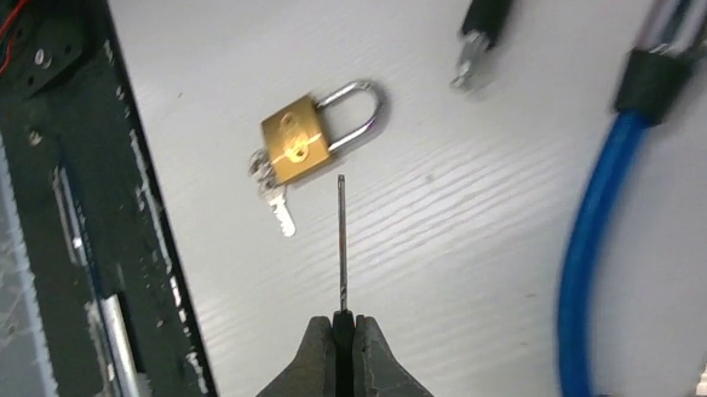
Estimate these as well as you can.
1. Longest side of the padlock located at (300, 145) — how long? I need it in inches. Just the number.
2.6
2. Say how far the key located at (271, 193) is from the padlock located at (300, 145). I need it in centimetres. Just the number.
3.2
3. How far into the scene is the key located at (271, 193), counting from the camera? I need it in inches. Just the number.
11.0
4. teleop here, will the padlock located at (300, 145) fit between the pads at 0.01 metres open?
no
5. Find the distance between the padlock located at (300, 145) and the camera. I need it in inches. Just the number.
10.3
